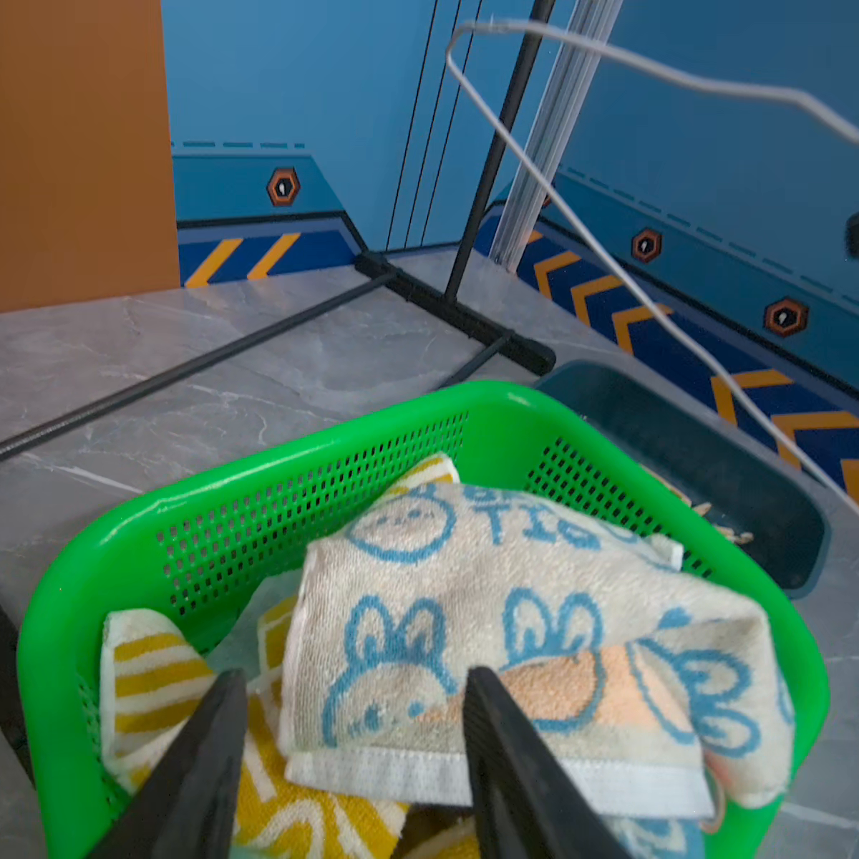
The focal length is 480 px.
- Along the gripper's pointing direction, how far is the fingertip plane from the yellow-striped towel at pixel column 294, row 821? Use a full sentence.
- Ignoring sideways offset, the yellow-striped towel at pixel column 294, row 821 is ahead of the fingertips along the gripper's axis by 3 cm.
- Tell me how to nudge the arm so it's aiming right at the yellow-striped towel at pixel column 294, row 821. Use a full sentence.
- The planar move that aligns the end effector with the yellow-striped towel at pixel column 294, row 821 is 2 cm to the left and 11 cm down.
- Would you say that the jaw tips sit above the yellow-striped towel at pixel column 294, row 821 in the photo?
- Yes.
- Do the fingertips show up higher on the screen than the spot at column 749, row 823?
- Yes.
